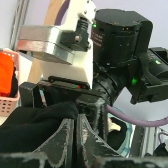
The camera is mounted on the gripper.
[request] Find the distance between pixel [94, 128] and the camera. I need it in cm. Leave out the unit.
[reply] 17.3
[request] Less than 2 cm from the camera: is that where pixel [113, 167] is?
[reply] no
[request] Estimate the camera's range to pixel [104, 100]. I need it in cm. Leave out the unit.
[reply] 17.7
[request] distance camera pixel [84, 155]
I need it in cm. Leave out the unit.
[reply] 7.2
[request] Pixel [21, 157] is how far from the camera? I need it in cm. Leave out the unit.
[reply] 3.3
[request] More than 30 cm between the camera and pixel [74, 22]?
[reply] no
